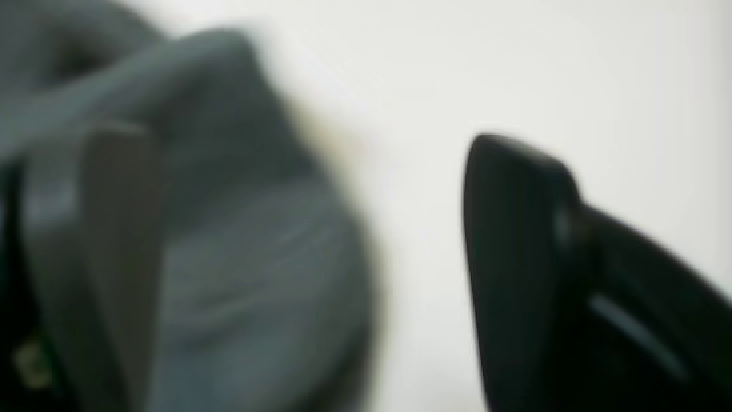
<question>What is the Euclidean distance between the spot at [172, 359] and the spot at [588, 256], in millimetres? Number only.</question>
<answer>145</answer>
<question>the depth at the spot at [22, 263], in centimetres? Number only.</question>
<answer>8.0</answer>
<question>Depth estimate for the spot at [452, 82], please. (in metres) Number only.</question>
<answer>0.242</answer>
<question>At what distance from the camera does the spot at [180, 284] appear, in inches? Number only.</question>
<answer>8.1</answer>
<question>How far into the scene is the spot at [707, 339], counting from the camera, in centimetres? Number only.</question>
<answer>7.2</answer>
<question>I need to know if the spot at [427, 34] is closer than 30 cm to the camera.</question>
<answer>Yes.</answer>
